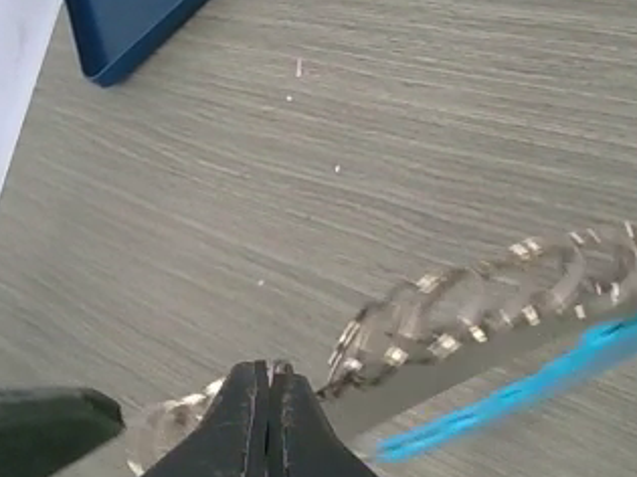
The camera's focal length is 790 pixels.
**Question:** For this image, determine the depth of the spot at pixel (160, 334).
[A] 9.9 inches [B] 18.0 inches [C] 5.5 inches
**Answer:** B

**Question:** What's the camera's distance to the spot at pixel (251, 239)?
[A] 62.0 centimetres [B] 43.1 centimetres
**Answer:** B

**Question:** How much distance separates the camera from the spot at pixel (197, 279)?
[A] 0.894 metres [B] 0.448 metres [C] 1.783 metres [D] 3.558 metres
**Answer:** B

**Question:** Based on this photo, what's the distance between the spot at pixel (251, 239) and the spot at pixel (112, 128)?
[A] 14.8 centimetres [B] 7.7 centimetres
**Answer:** A

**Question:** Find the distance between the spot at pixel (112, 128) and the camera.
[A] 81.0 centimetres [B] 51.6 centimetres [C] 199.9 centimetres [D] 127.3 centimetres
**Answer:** B

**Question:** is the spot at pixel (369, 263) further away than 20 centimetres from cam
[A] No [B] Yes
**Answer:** B

